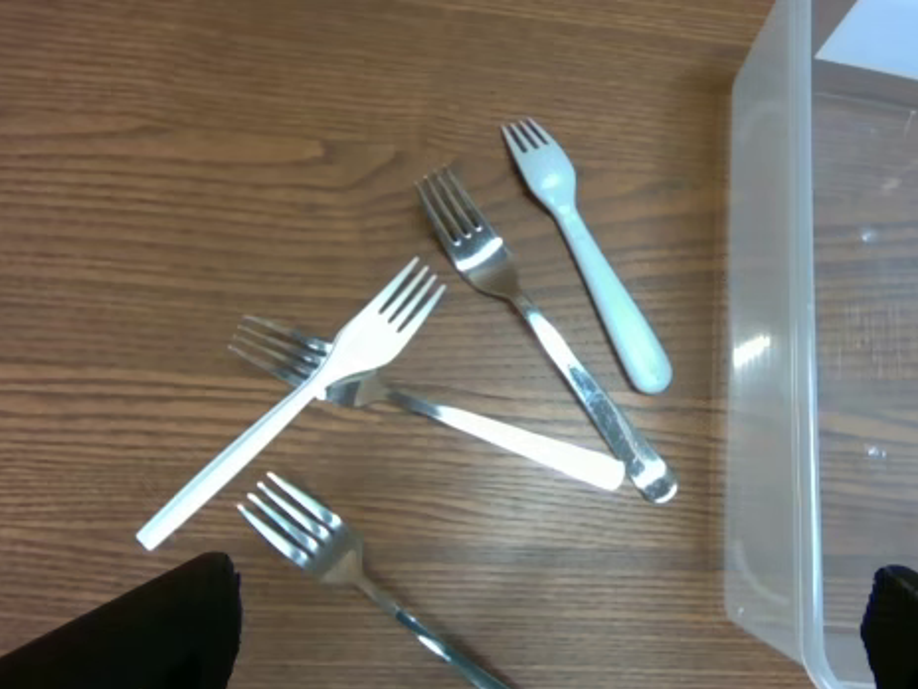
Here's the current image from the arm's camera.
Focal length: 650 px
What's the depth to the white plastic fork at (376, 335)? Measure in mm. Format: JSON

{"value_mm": 303}

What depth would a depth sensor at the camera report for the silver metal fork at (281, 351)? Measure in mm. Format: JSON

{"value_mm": 296}

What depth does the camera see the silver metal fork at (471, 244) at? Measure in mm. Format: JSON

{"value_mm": 315}

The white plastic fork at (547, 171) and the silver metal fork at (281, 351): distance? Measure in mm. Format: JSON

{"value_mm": 156}

